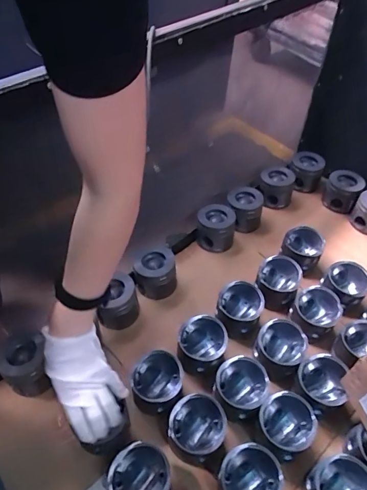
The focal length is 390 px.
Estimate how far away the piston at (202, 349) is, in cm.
70.3
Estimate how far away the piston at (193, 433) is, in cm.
62.2
